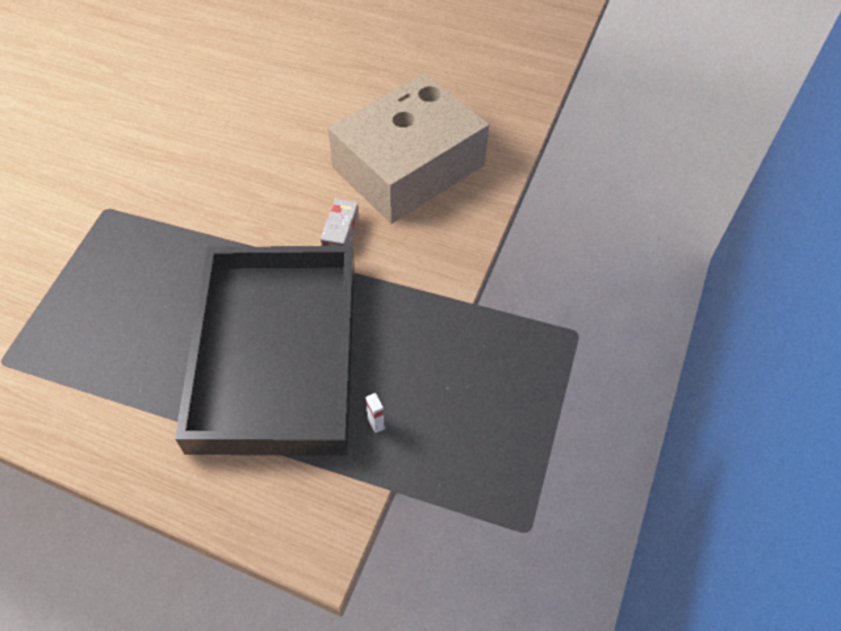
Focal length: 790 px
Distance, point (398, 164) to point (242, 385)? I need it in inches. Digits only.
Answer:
12
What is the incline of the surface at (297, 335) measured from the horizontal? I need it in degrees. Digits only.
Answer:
0
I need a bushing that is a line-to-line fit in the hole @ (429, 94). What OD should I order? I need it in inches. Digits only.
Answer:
1
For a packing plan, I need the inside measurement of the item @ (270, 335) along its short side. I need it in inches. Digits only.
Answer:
6
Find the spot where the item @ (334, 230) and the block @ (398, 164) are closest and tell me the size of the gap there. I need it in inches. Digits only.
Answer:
1
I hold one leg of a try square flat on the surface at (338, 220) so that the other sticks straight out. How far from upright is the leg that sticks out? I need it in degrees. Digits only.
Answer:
0
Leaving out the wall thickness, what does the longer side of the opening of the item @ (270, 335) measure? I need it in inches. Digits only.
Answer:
9
